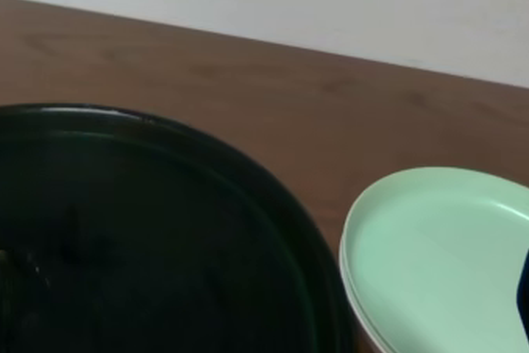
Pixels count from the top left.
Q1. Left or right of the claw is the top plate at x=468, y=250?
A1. Right.

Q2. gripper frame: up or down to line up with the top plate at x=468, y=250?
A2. Down.

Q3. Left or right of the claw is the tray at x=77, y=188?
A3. Left.

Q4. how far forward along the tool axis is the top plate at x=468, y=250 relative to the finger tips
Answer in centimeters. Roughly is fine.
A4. 19 centimeters.

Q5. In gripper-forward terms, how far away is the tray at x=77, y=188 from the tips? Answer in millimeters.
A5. 225 millimeters.

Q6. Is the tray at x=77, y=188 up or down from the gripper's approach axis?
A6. Down.

